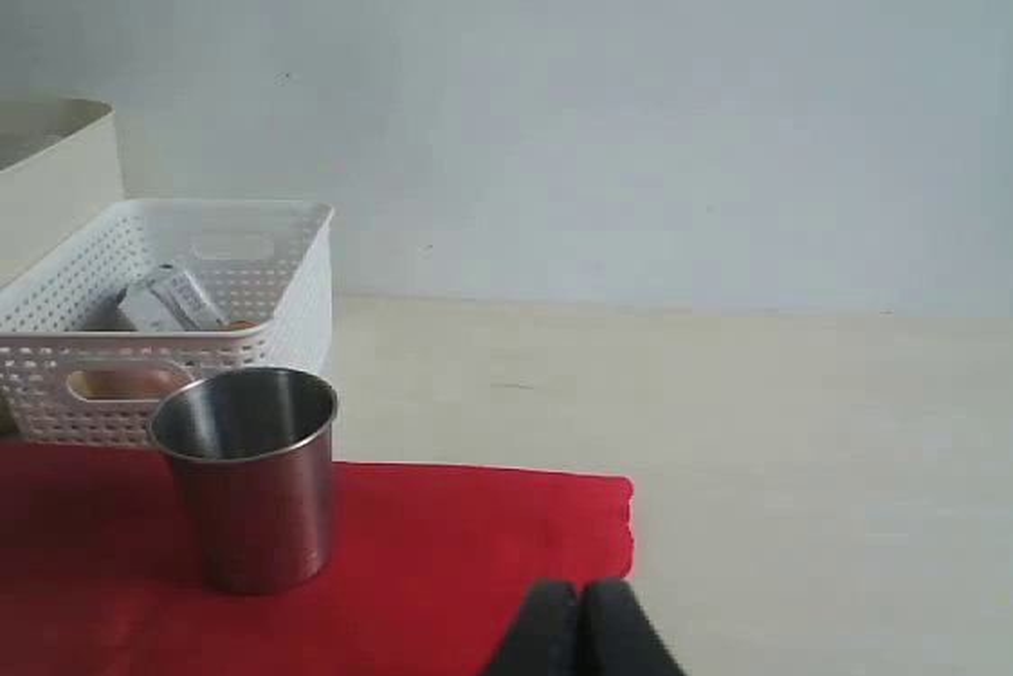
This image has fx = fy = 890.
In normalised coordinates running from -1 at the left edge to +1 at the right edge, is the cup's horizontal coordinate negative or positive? negative
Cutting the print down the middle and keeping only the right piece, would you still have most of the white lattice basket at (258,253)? no
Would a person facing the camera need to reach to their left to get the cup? no
